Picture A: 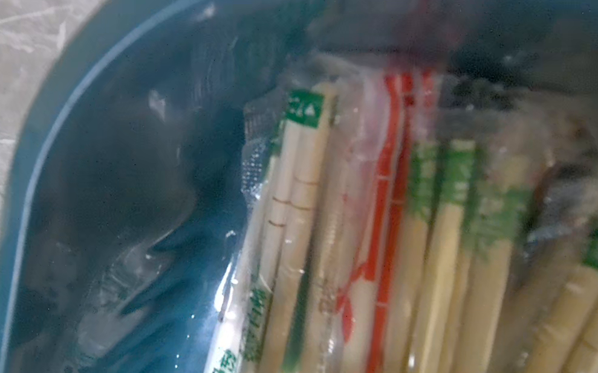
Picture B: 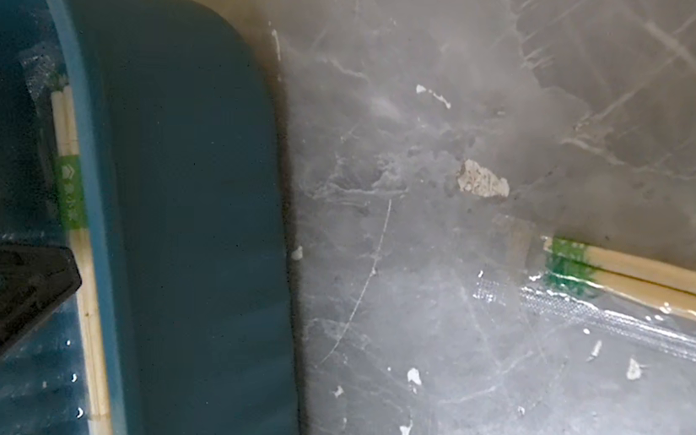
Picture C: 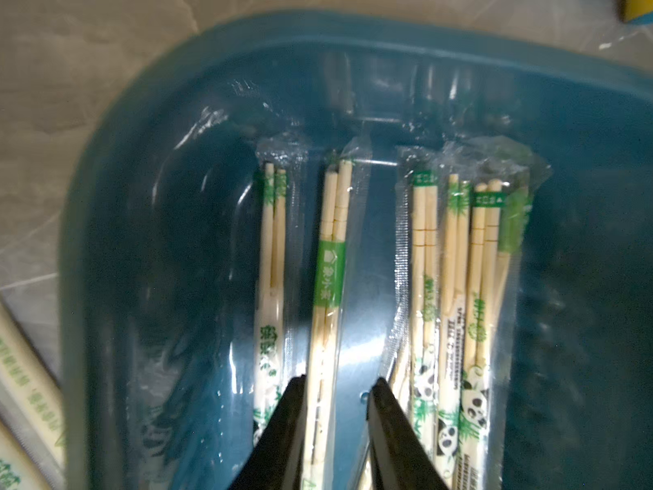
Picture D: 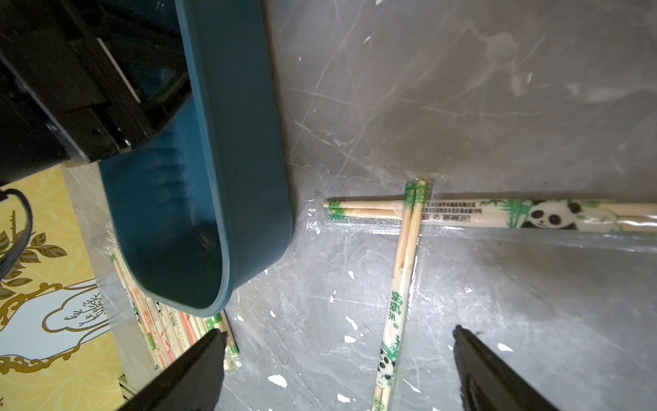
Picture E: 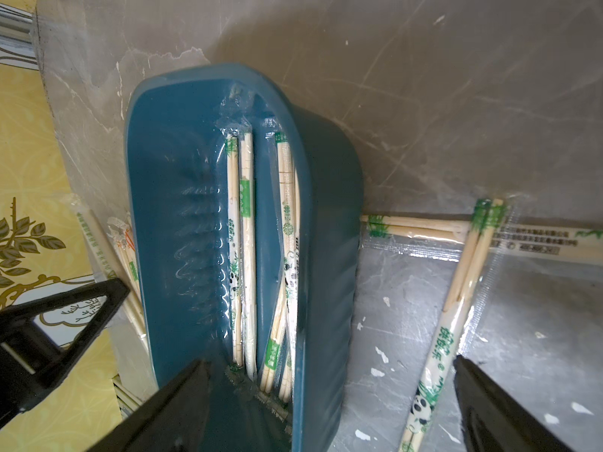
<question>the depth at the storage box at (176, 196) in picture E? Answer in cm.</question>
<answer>about 20.0 cm</answer>
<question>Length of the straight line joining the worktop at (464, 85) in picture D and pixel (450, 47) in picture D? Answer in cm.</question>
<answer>about 1.8 cm</answer>
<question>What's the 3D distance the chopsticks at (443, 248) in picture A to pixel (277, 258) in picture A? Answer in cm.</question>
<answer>about 3.5 cm</answer>
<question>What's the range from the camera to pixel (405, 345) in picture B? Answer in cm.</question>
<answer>about 16.7 cm</answer>
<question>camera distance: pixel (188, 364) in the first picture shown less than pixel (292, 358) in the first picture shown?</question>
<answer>no</answer>
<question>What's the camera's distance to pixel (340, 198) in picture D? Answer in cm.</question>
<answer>about 15.6 cm</answer>
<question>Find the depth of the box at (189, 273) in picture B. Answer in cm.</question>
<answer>about 15.3 cm</answer>
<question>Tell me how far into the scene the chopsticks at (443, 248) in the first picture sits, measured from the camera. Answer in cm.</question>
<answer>about 8.1 cm</answer>
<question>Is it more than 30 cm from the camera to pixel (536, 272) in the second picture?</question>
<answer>no</answer>
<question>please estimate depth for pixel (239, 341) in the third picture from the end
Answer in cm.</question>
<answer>about 12.0 cm</answer>
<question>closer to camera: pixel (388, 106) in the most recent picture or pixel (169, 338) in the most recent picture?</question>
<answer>pixel (388, 106) in the most recent picture</answer>
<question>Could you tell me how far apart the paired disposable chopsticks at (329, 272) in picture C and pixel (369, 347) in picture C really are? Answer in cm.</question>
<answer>about 4.0 cm</answer>
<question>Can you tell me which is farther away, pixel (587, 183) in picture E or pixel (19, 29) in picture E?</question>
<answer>pixel (19, 29) in picture E</answer>
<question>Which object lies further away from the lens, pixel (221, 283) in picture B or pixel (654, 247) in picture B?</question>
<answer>pixel (221, 283) in picture B</answer>
